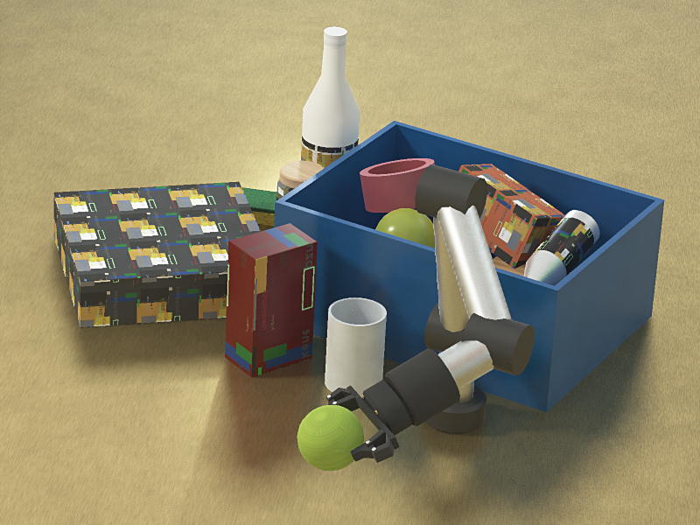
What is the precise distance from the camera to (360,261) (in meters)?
3.590

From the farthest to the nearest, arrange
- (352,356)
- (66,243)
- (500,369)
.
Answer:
(66,243) > (352,356) > (500,369)

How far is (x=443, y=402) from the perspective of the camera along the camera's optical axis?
319.9 cm

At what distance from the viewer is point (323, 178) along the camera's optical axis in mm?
3703

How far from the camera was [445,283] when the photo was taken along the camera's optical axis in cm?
337.5

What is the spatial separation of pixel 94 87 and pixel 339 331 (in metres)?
0.955

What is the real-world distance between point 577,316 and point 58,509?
0.695 metres

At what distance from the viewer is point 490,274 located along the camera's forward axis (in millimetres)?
3253

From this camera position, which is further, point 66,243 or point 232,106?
point 232,106

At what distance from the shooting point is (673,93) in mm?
4393

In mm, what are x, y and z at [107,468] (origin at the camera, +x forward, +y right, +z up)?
(3369, -284, -241)

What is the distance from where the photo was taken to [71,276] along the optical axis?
3719 mm

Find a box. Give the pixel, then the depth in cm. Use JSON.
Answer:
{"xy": [150, 250], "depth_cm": 371.2}

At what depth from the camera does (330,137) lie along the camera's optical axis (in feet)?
12.506

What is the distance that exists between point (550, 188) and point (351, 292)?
1.064 ft

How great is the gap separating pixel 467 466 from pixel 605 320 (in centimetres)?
32.3

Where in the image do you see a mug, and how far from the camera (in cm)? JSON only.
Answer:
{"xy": [355, 344], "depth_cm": 350.4}

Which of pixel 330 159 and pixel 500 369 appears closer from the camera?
pixel 500 369

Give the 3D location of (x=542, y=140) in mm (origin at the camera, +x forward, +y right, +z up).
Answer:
(4222, 282, 179)
